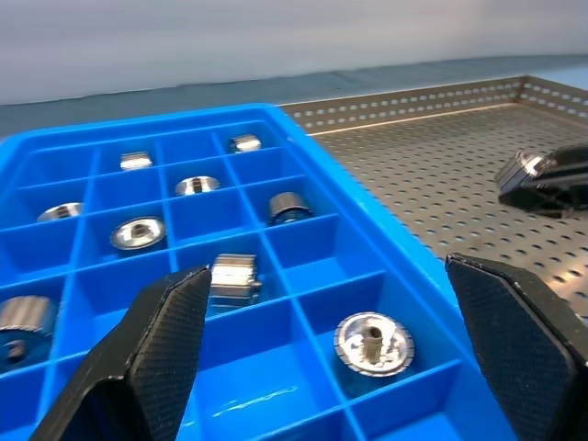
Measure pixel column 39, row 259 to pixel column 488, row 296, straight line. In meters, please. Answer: Close to 0.265 meters.
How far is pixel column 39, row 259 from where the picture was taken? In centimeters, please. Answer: Roughly 23.9 centimeters from the viewpoint.
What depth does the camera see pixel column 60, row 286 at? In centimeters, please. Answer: It's about 19.2 centimeters away.
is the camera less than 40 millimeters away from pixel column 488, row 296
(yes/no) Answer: No.
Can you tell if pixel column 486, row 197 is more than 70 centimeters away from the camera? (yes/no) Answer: No.
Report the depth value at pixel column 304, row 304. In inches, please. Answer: I'd say 7.1 inches.
